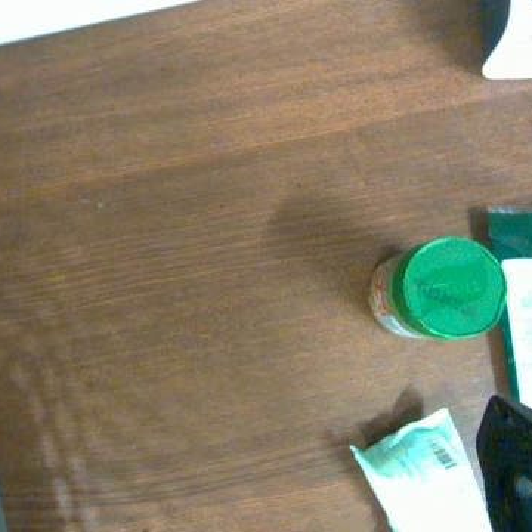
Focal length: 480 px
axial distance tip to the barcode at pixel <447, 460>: 17.3 cm
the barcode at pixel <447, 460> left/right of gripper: right
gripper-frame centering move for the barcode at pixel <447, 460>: right: 16.9 cm / down: 20.0 cm
